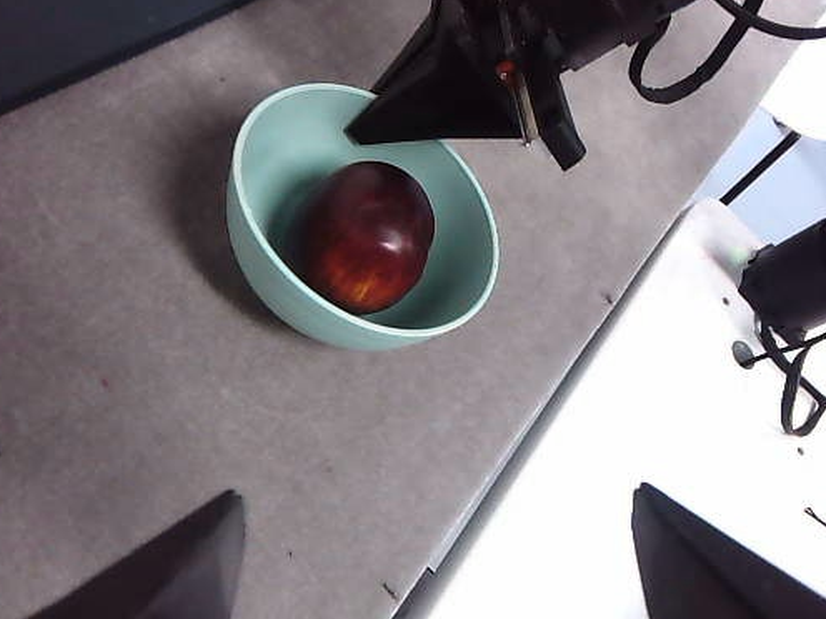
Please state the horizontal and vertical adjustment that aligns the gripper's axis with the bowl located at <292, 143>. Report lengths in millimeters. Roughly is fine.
67 millimeters left, then 30 millimeters up.
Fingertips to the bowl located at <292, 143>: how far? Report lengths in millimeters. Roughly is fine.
247 millimeters.
